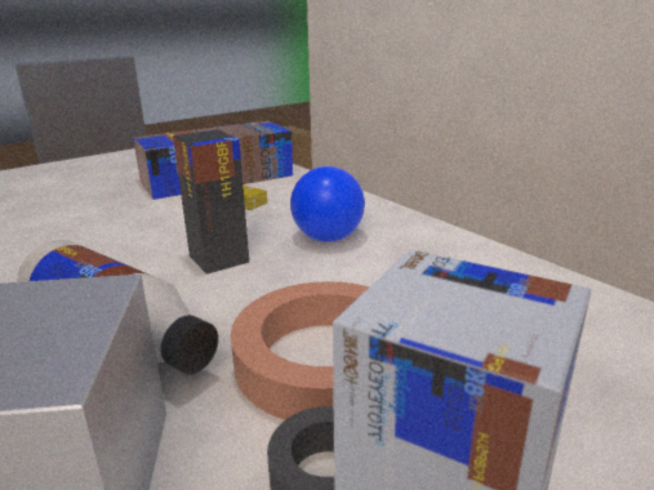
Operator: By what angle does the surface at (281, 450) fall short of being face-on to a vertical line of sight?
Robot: roughly 0°
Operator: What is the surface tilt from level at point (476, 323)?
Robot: roughly 0°
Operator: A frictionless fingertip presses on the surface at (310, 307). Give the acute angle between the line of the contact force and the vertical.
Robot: roughly 90°
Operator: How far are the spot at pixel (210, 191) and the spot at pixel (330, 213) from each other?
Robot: roughly 10 cm
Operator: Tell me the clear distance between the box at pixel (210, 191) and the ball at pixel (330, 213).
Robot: roughly 5 cm
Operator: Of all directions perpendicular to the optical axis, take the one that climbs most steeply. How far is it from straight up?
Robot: roughly 24°
